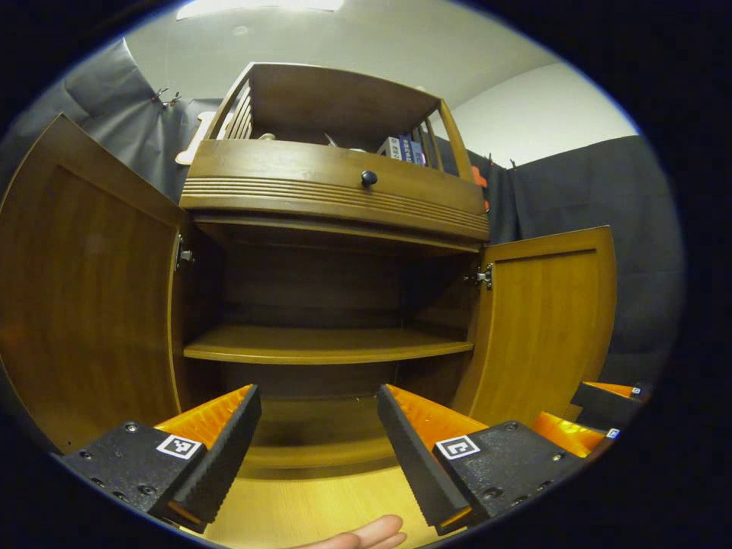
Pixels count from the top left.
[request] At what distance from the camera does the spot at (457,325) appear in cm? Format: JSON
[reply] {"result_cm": 50.0}
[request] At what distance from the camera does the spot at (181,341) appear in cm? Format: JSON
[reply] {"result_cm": 25.2}
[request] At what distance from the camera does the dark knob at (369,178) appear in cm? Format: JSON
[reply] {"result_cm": 33.4}
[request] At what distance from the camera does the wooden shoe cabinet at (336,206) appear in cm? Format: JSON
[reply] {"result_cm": 32.4}
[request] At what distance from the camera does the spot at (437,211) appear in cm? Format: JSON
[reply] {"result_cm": 38.7}
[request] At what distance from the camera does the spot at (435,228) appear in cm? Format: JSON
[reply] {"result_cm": 38.0}
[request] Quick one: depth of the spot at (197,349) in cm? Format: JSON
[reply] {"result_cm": 26.4}
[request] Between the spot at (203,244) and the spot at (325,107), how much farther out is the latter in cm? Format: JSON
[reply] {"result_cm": 21.2}
